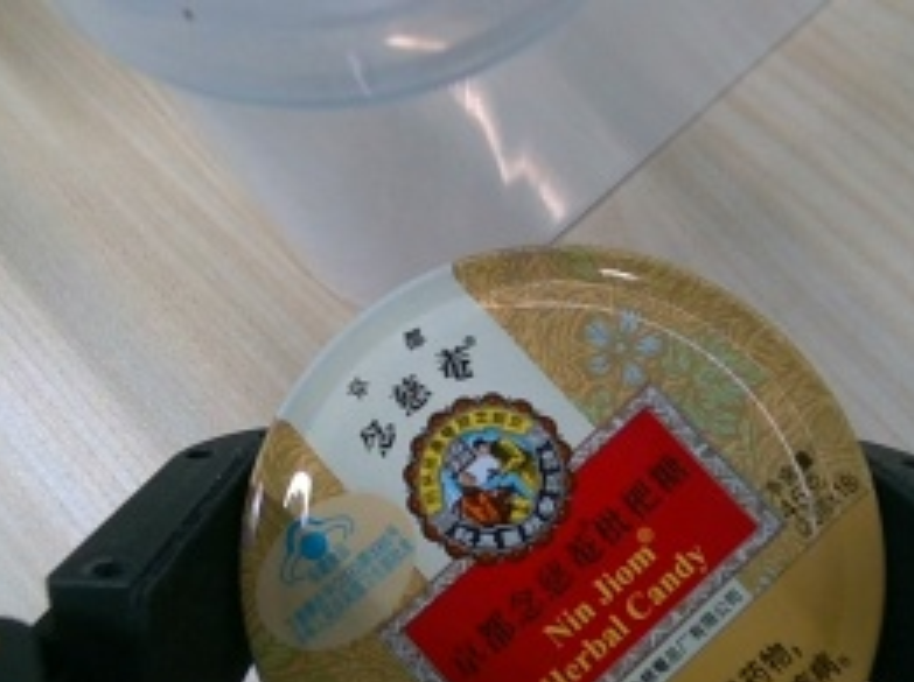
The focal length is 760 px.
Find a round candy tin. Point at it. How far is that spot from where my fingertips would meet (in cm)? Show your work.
Where the fingertips would meet: at (528, 463), depth ≈ 11.2 cm
Round candy tin: at (565, 554), depth ≈ 7.1 cm
Forward = object depth - fingertip depth = 7.1 - 11.2 = -4.1 cm
Right of the fingertips ≈ 0.0 cm
Down from the fingertips ≈ 0.6 cm
Straight-line distance = √(forward² + right² + down²) = √((-4.1)² + 0.0² + 0.6²) = 4.1 cm
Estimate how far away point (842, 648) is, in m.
0.069
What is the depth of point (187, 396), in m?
0.157
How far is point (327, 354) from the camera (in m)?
0.074
